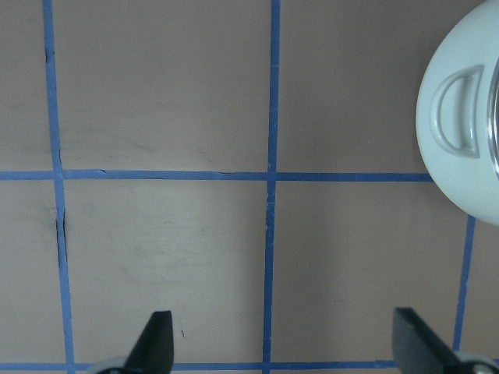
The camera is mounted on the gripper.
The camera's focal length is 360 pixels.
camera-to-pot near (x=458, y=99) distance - 307mm
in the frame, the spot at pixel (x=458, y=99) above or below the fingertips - above
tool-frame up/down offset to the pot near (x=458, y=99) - 117mm up
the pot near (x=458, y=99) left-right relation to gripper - right
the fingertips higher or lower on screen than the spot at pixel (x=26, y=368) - higher
